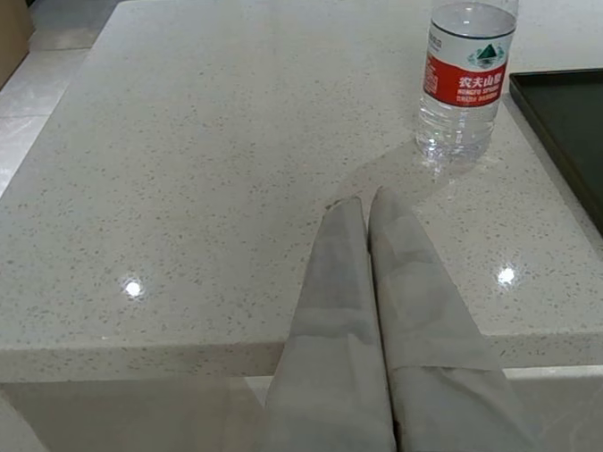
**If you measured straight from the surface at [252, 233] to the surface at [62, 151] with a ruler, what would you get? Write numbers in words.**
Two hundred twenty millimetres

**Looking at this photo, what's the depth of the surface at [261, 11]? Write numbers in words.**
Seven hundred eighty millimetres

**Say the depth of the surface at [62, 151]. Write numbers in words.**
Five hundred thirty-five millimetres

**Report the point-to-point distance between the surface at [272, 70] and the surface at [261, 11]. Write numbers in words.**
One hundred seventy-eight millimetres

